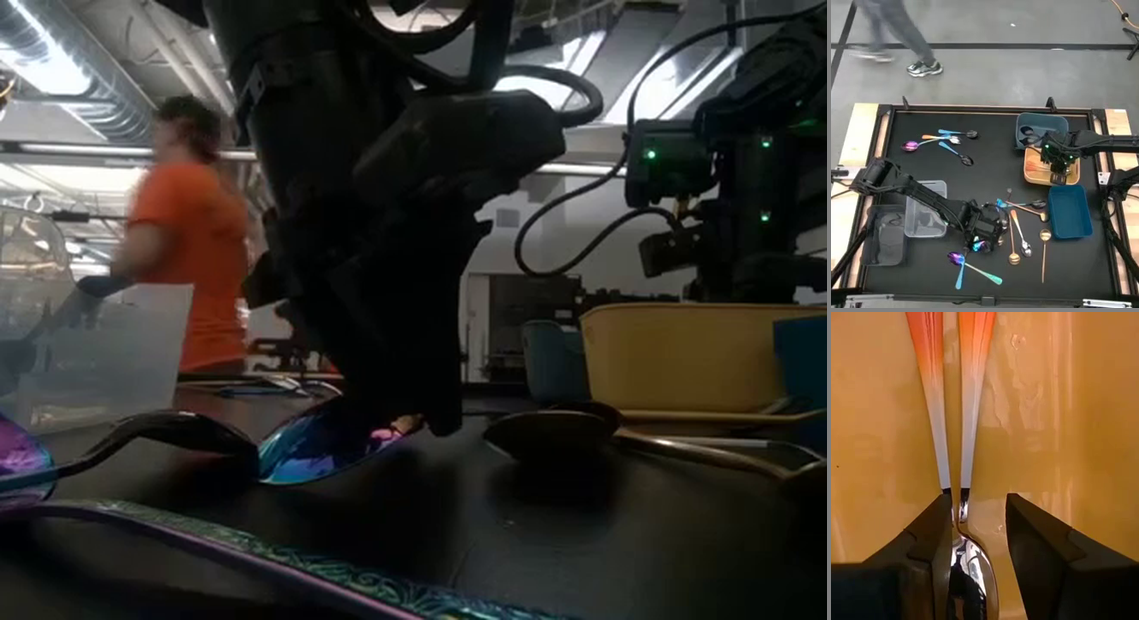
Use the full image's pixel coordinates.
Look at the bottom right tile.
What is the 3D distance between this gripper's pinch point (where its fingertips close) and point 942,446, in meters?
0.030

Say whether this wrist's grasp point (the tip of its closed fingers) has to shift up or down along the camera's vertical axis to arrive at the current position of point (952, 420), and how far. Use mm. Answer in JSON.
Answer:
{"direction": "up", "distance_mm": 37}

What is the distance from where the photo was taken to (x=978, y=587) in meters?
0.121

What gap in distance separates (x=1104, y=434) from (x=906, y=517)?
0.088 meters

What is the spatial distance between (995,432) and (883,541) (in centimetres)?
7.1

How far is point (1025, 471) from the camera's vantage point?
4.96 inches

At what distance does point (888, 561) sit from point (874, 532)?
0.234 feet

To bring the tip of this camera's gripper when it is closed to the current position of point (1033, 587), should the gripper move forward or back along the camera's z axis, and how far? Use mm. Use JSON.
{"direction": "back", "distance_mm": 29}

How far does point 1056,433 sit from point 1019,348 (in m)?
0.038

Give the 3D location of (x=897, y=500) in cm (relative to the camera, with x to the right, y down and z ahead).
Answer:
(-3.9, 1.5, 12.0)

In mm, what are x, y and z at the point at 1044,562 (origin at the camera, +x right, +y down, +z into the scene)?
(15, 24, 72)

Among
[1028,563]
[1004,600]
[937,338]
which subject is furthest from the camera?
[1004,600]

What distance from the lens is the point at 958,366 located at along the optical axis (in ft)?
0.364

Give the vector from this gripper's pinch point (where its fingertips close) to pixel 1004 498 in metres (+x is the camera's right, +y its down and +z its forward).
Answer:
(0.012, -0.004, 0.018)

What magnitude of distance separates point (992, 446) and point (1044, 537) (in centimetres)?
5.6

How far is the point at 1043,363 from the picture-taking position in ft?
0.384

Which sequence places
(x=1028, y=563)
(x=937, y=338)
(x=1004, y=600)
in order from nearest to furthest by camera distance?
(x=1028, y=563)
(x=937, y=338)
(x=1004, y=600)

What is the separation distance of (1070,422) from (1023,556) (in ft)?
0.211

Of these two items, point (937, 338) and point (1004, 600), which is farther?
point (1004, 600)

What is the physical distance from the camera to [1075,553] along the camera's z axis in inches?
2.61

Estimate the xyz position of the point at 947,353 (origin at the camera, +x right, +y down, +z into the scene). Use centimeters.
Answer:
(-1.5, -4.5, 11.0)

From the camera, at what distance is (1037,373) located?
0.385 ft

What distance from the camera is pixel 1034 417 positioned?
4.78 inches

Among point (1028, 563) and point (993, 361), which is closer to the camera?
point (1028, 563)

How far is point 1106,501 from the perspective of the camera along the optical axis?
11.1 cm

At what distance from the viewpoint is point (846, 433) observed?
111 mm
